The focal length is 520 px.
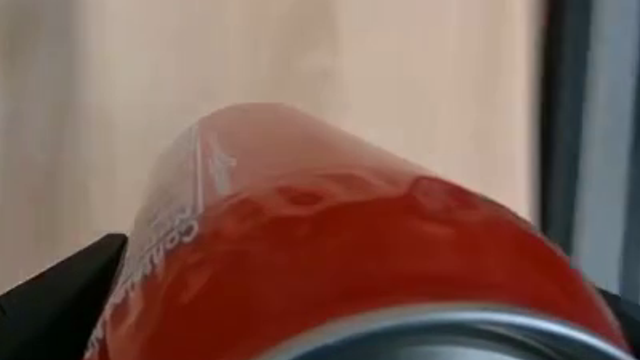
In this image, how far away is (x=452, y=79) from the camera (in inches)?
9.43

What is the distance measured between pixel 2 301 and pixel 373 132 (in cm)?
17.8

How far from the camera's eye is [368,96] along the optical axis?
0.744 ft

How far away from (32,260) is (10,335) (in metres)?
0.189

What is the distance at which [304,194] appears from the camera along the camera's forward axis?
0.211ft

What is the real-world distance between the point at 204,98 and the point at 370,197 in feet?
0.502

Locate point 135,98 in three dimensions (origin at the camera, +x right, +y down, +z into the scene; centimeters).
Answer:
(-7.3, -3.2, 19.4)

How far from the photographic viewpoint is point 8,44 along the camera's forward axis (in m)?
0.216

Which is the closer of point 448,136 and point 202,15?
point 202,15

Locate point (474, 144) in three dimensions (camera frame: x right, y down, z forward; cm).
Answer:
(6.9, -1.6, 24.5)

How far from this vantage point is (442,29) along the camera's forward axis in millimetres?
236

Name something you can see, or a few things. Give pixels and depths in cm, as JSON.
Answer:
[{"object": "red can", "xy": [330, 256], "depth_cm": 5.5}]

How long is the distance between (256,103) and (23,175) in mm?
114

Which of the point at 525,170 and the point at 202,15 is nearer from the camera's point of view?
the point at 202,15

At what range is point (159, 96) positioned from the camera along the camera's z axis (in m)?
0.197

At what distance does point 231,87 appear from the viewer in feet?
0.677

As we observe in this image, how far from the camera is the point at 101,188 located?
192 millimetres

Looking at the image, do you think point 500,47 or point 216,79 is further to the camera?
point 500,47
